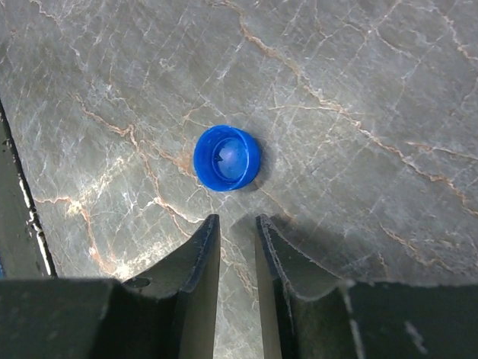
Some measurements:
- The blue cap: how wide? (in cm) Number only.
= 3
